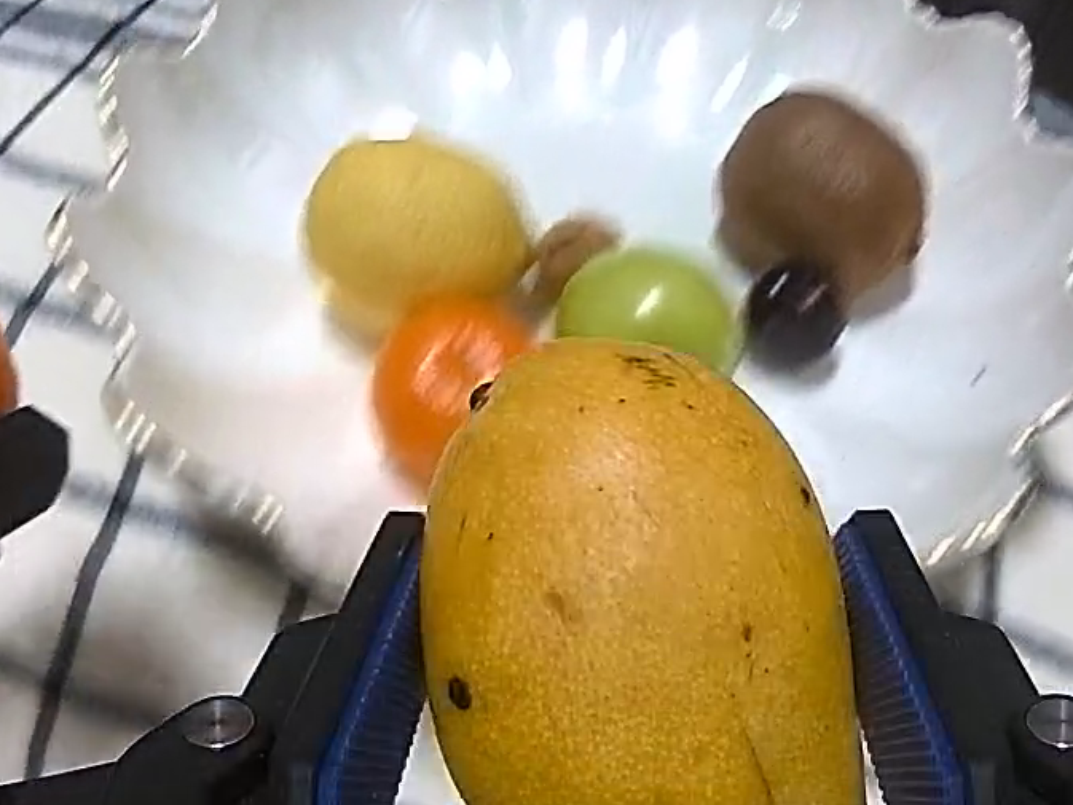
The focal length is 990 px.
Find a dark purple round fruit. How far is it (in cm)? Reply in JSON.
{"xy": [794, 311], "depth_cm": 26.0}
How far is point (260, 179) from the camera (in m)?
0.29
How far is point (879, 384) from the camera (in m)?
0.27
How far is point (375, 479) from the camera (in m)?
0.24
